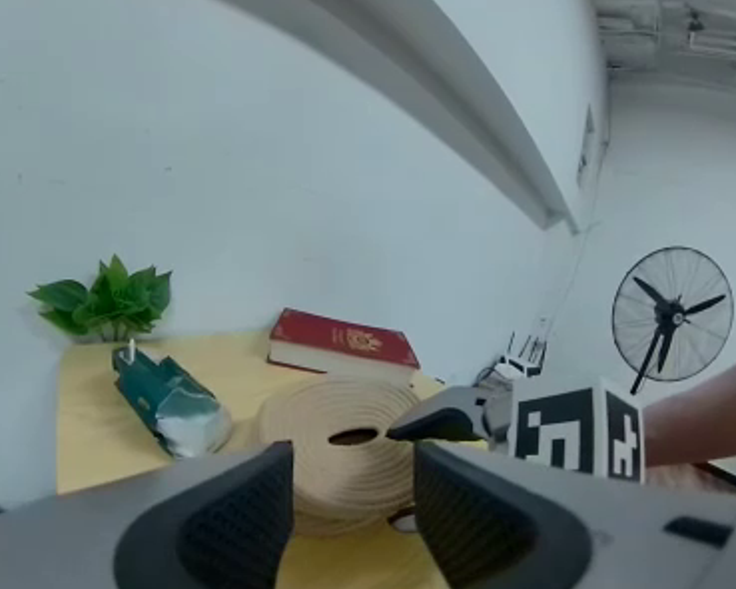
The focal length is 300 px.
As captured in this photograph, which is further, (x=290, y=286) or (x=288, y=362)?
(x=290, y=286)

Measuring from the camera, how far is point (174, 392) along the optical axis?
250 millimetres

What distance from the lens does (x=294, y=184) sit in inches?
22.41

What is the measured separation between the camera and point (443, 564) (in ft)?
0.27

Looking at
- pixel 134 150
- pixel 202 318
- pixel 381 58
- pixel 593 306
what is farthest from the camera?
pixel 593 306

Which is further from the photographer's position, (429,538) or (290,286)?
(290,286)

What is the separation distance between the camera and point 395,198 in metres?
0.79

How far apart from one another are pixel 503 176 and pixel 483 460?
1393 millimetres

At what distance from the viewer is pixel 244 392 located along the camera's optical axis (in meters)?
0.41

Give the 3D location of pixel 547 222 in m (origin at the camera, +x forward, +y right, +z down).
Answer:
(1.919, 1.262, -0.504)

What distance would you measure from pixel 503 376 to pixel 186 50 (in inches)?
80.41

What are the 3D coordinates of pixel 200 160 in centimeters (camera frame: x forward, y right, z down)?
(43.3, -27.5, -22.2)

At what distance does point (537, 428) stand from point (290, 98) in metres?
0.61

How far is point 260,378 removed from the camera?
45.7 cm

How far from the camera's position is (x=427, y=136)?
0.80m

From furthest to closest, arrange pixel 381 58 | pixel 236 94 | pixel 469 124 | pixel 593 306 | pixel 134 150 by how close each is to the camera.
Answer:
pixel 593 306, pixel 469 124, pixel 381 58, pixel 236 94, pixel 134 150

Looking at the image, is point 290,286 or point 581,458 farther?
point 290,286

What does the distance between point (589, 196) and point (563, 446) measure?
9.080 feet

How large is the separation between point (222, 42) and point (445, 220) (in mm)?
813

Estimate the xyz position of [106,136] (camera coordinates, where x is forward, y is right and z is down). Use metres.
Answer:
(0.321, -0.376, -0.230)

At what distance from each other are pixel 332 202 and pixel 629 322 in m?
1.87

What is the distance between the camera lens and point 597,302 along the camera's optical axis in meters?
2.20

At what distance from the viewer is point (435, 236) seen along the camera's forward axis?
0.98m
